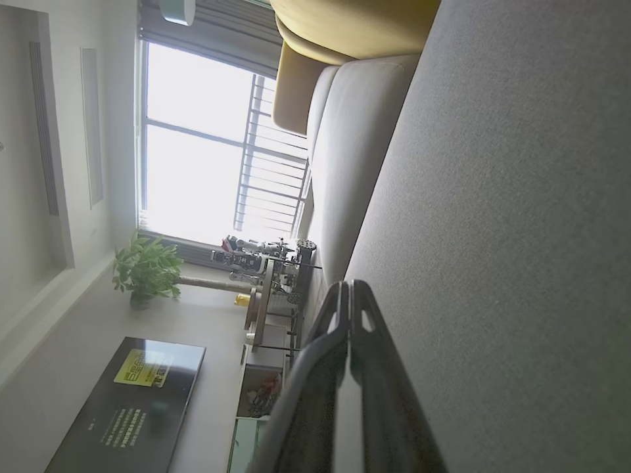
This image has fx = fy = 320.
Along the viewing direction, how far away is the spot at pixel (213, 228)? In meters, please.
Roughly 4.205 meters
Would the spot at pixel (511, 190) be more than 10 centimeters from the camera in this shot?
Yep
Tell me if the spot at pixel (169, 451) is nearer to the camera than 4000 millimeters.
Yep
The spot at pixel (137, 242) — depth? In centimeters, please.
Roughly 387.6 centimeters
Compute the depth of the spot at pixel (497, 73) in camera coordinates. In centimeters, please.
Roughly 20.6 centimeters
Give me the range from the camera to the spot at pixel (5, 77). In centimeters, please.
Roughly 224.7 centimeters
